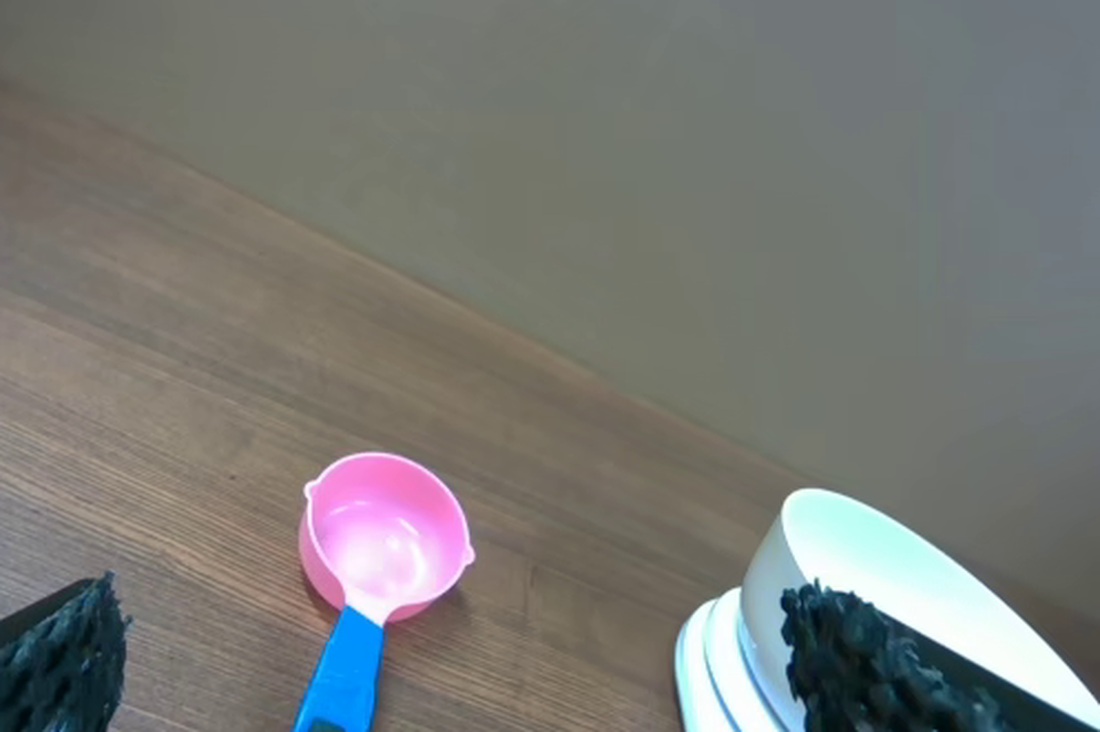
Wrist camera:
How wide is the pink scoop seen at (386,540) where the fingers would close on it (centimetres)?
7.4 centimeters
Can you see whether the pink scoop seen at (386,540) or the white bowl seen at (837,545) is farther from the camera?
the white bowl
